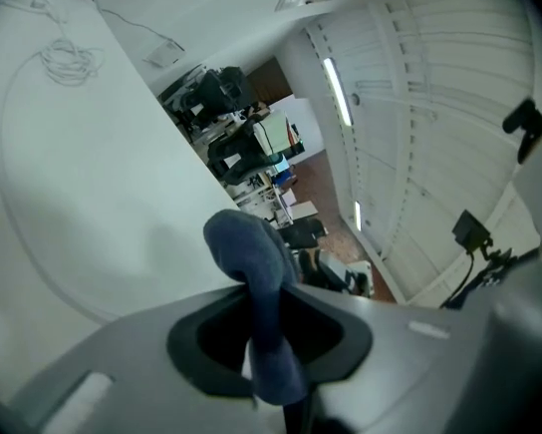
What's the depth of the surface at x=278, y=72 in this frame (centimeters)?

Roughly 332.5 cm

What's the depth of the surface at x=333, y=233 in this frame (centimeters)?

Roughly 523.2 cm

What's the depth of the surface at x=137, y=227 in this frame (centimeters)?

Roughly 13.1 cm

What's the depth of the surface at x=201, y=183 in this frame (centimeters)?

Roughly 31.4 cm

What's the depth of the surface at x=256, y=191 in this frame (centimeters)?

Roughly 216.1 cm

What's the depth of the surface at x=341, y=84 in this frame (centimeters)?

Roughly 173.8 cm

